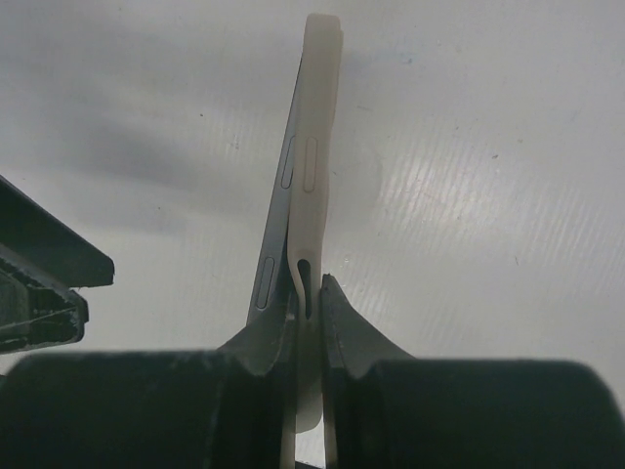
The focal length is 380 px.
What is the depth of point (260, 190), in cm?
25.1
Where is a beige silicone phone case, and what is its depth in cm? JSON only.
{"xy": [319, 65], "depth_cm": 11.9}
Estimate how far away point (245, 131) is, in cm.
24.3
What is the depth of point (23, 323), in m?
0.096
